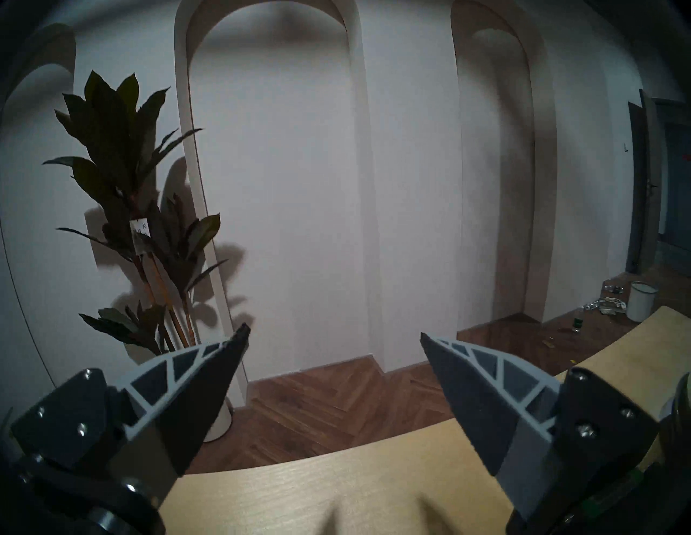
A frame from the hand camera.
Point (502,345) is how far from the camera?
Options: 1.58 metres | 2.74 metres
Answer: 1.58 metres
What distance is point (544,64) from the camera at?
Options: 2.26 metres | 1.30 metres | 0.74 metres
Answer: 1.30 metres
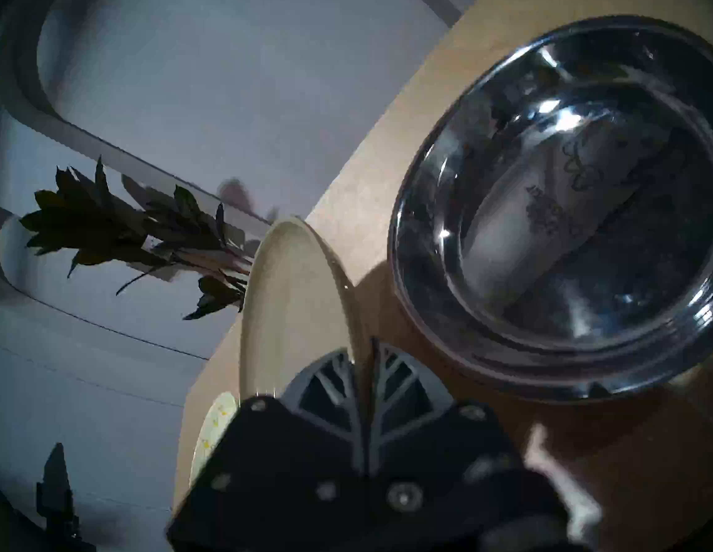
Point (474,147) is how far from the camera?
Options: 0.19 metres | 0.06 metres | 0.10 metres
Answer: 0.19 metres
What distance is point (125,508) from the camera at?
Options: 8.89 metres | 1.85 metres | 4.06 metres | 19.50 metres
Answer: 1.85 metres
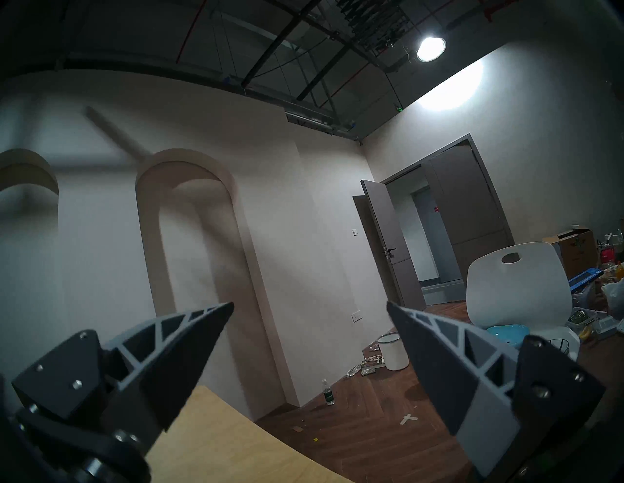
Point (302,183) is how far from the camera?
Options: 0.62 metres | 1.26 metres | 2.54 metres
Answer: 2.54 metres
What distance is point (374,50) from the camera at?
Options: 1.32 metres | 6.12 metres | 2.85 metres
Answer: 1.32 metres
